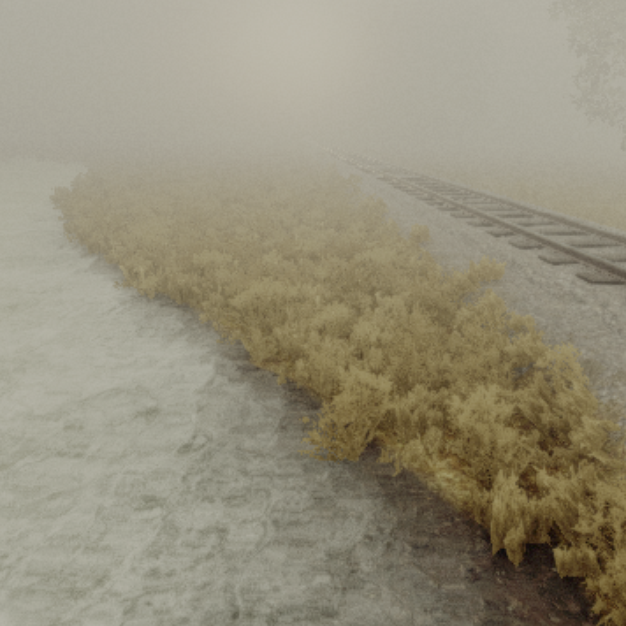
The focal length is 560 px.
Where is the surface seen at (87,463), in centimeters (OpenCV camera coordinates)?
(-197, 130, 547)

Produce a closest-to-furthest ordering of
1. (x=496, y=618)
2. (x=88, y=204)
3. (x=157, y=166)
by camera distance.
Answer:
(x=496, y=618) < (x=88, y=204) < (x=157, y=166)

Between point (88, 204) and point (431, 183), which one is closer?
point (88, 204)

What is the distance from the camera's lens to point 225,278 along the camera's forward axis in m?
9.31

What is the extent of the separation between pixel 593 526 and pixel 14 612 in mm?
3653

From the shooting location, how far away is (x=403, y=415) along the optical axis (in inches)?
205

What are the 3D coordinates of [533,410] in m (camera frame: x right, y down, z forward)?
(2.00, 0.86, 4.95)

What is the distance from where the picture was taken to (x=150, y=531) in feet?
14.8

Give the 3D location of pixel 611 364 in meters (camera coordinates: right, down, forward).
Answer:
(2.95, 0.50, 5.31)

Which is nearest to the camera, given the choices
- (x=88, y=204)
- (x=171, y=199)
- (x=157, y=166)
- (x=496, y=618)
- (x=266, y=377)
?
(x=496, y=618)

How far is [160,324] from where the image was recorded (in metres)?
8.62

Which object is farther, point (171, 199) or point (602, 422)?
point (171, 199)

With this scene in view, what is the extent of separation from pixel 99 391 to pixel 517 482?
4.65m

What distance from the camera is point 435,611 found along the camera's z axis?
354 cm

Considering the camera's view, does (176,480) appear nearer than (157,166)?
Yes

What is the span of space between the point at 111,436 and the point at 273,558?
2.45 m

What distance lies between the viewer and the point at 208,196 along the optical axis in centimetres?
1944

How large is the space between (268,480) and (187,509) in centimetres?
65

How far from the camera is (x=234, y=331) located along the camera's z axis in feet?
25.7

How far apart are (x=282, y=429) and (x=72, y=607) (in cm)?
217
